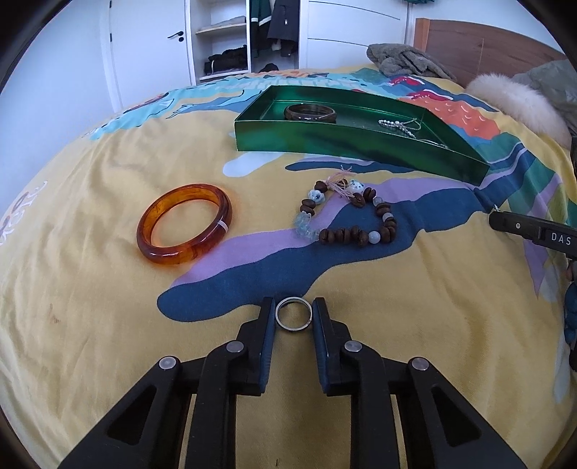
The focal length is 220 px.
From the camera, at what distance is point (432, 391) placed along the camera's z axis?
0.170 ft

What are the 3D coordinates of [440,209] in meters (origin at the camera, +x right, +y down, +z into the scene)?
(0.131, -0.033, 0.165)

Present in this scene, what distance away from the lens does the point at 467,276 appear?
119mm

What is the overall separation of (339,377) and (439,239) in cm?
13.0

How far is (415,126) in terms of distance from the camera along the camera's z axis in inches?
12.06

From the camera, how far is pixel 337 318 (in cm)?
10.7

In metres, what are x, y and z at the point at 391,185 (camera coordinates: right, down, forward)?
(0.085, -0.052, 0.176)

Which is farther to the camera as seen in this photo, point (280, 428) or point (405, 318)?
point (405, 318)

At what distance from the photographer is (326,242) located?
0.435 feet

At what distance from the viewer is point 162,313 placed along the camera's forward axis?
0.351 ft

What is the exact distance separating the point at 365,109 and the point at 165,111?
41.9 cm

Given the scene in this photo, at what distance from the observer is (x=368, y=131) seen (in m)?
0.184

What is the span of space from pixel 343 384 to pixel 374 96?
0.429m

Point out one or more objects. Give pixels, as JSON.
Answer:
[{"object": "open wardrobe", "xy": [231, 40]}, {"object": "amber bangle", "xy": [184, 228]}, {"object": "small silver ring", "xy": [293, 313]}, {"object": "wooden bead bracelet", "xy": [352, 217]}, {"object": "colourful bedspread", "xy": [90, 307]}]

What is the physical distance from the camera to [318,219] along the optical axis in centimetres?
14.4

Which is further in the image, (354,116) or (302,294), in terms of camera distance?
(354,116)

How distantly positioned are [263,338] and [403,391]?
6.0cm

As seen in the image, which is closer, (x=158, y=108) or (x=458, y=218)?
(x=458, y=218)
